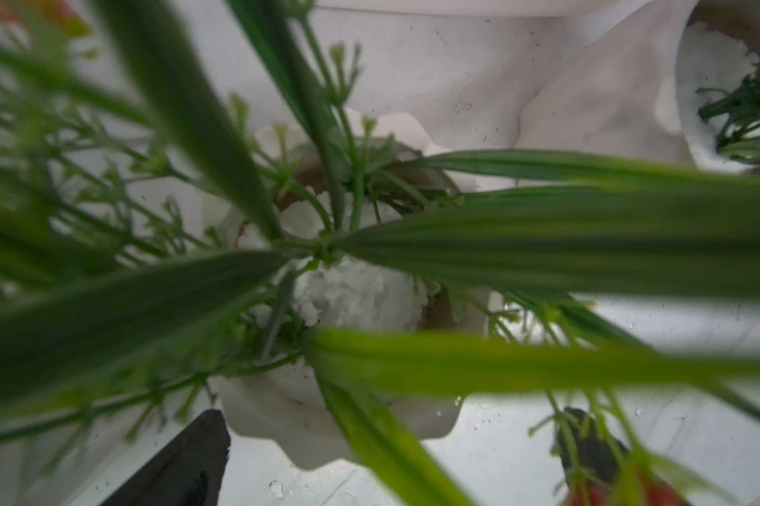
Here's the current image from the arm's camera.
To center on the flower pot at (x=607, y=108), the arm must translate right.
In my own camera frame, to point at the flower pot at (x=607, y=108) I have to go up.
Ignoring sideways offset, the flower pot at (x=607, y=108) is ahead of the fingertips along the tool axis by 0.07 m.
